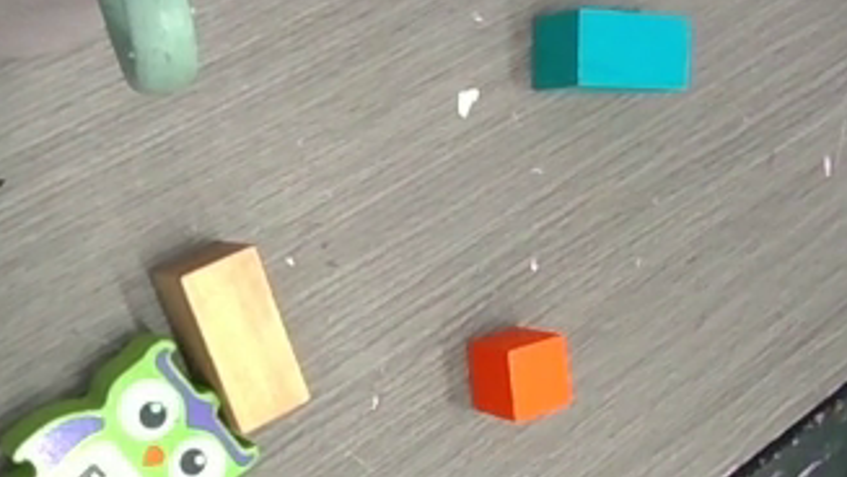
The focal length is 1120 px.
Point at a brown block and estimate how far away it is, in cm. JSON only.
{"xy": [216, 294], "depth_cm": 31.5}
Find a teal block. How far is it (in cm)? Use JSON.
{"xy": [604, 50], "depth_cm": 37.1}
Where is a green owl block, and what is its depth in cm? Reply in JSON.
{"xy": [130, 452], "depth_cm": 31.6}
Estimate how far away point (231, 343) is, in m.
0.319
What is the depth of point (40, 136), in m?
0.305
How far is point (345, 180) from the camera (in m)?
0.357
